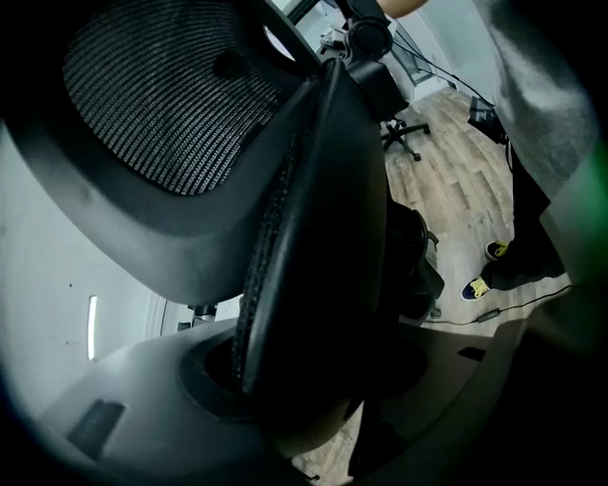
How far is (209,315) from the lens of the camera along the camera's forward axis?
2.412 meters

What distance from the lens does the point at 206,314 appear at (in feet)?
7.750

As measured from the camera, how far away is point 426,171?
2.897 feet
